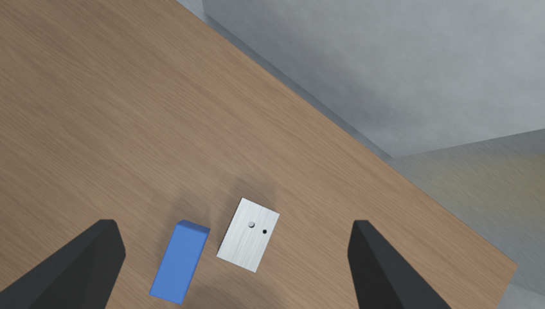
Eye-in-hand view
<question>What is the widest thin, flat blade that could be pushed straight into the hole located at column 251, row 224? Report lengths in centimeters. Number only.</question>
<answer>0.8</answer>
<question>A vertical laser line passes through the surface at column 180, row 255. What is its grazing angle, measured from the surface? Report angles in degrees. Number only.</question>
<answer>90</answer>
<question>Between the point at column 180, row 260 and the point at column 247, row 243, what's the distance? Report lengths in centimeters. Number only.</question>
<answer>8.1</answer>
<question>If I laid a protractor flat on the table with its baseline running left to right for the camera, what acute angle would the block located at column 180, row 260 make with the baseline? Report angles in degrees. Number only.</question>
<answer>71</answer>
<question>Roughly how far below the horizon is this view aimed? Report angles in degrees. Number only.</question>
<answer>80</answer>
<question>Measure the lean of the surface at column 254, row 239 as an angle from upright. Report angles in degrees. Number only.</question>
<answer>90</answer>
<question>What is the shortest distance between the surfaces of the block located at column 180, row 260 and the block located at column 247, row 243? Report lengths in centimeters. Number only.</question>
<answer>1.9</answer>
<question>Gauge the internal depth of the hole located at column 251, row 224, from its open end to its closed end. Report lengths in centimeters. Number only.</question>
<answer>1.6</answer>
